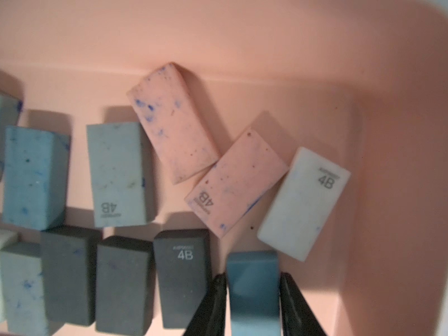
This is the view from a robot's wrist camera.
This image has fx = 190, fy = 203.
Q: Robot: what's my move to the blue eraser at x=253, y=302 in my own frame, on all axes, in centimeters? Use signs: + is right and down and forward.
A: [0.2, 0.1, -1.0]
